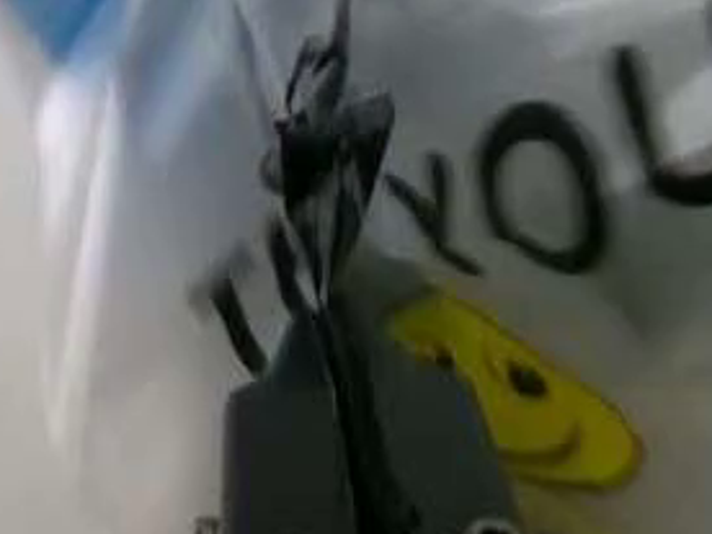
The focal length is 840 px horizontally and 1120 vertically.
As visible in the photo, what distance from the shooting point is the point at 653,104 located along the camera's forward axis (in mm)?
245

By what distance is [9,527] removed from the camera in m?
0.46

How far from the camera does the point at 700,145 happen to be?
0.24 m

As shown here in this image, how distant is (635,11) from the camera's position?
24.4 centimetres

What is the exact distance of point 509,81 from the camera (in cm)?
25.7

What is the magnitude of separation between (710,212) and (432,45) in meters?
0.09

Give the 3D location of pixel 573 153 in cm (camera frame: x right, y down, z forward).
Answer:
(6.1, -2.4, 25.6)

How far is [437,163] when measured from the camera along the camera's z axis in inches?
10.54

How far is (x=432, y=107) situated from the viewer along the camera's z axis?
0.26m

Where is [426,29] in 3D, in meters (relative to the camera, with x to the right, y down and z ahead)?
(0.019, -0.052, 0.259)

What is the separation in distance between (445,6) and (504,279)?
0.07 metres

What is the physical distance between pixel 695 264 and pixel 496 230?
0.06 meters

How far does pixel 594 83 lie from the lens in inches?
9.84

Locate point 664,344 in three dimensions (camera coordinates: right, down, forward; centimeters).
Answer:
(9.1, 1.8, 26.5)

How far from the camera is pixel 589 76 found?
0.25 meters
